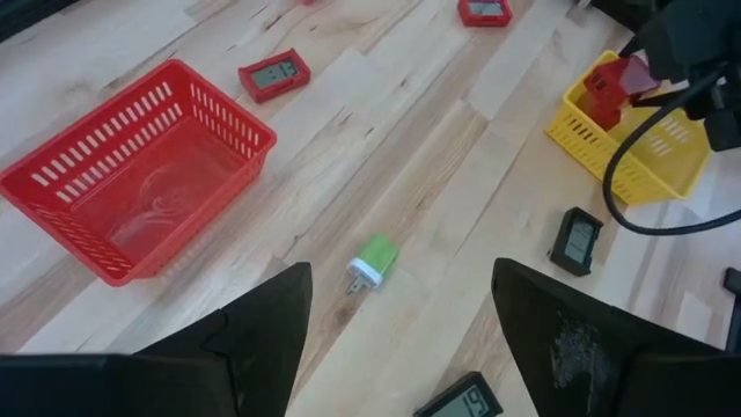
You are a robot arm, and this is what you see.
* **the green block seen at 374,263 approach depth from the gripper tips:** 173 mm
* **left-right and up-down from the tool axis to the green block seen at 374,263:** left by 10 mm; down by 86 mm
